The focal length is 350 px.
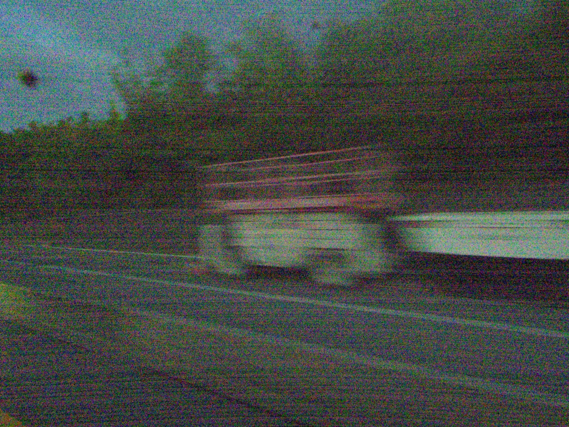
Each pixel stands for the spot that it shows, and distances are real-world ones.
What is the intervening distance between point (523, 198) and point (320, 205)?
15.4ft

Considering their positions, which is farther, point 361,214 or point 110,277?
point 110,277

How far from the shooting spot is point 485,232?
6.35m

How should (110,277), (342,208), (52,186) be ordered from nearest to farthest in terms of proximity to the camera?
(342,208), (110,277), (52,186)

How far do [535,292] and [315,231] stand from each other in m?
4.48

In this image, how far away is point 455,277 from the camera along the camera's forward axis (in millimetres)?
6653

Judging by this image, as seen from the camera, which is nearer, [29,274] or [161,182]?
[29,274]

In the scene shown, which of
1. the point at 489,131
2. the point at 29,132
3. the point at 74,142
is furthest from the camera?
the point at 29,132

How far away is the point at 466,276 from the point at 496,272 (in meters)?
0.52

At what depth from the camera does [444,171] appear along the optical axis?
10670 millimetres

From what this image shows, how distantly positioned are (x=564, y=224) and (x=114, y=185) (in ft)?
68.8

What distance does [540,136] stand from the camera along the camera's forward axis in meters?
10.8

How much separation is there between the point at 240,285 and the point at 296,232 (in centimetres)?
179

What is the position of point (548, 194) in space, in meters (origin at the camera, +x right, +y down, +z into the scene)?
(5.93, -0.40, 7.71)

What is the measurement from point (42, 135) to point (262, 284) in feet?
139

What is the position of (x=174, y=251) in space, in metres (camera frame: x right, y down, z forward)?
(-4.42, 1.47, 14.19)

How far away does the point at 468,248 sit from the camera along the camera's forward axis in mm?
6528

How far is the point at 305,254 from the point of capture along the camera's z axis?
858 centimetres

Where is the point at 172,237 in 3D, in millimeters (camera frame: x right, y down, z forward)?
(-4620, 978, 14515)

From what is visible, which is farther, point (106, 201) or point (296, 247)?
point (106, 201)

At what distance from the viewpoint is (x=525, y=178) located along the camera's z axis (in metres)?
9.54

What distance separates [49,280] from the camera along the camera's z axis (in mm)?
9063

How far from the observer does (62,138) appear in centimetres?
4069
